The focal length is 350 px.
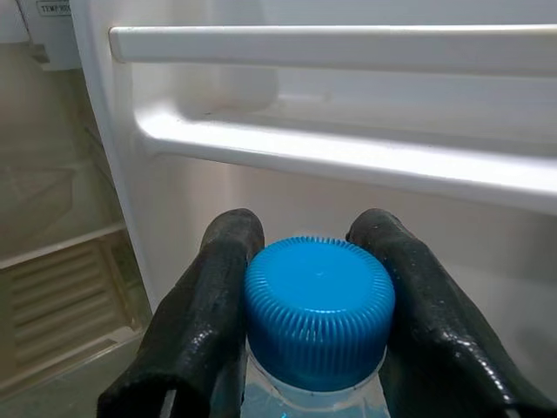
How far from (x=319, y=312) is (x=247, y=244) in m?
0.02

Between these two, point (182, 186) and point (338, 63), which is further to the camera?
point (182, 186)

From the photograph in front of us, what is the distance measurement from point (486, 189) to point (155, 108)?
16.1 cm

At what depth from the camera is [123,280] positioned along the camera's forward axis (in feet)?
1.87

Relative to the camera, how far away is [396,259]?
7.2cm

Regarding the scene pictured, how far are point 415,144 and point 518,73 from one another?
0.165ft

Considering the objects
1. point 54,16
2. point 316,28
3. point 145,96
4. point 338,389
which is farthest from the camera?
point 54,16

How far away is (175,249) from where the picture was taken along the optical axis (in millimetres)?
230

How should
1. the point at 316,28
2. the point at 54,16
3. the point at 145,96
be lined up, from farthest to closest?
1. the point at 54,16
2. the point at 145,96
3. the point at 316,28

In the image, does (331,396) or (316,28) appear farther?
(316,28)

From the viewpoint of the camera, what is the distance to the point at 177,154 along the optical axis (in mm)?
182

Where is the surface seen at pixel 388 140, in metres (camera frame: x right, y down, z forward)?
(0.049, -0.029, 0.158)

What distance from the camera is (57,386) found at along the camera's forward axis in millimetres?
461

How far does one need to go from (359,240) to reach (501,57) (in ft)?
0.23

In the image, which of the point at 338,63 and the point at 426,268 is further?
the point at 338,63

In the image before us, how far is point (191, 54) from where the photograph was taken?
6.08 inches

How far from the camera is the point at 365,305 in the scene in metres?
0.06

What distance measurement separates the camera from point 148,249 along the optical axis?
220mm

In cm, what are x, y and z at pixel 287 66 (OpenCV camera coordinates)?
(0.3, -5.4, 13.8)

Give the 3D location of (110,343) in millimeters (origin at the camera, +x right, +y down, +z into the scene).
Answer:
(-232, 189, 480)

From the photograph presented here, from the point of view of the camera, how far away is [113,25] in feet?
0.53

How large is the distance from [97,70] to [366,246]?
0.504 ft
